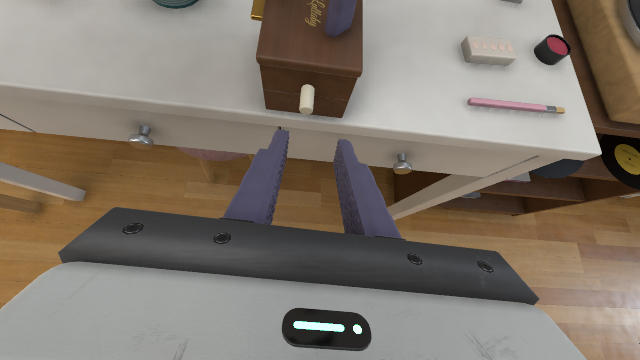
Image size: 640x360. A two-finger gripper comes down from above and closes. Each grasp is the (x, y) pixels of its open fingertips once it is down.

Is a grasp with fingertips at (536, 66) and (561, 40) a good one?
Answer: Yes

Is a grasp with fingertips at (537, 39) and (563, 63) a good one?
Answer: Yes

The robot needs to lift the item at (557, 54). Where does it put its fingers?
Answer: [[533, 38], [565, 67]]

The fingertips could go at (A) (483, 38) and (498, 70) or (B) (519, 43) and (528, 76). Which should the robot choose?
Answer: A

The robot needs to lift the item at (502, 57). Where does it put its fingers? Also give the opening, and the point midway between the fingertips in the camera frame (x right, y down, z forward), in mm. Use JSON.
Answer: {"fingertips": [[459, 57], [516, 61]], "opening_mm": 90, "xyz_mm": [237, -169, 346]}

